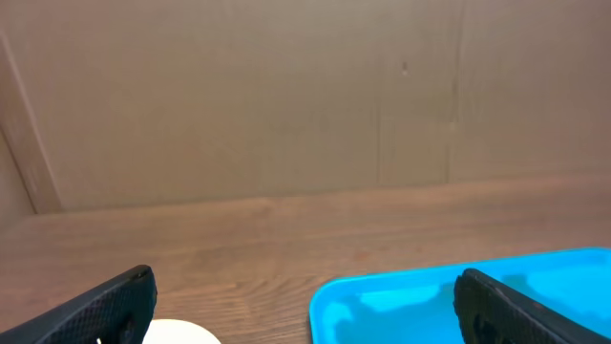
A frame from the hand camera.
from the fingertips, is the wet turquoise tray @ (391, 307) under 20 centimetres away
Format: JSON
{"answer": false}
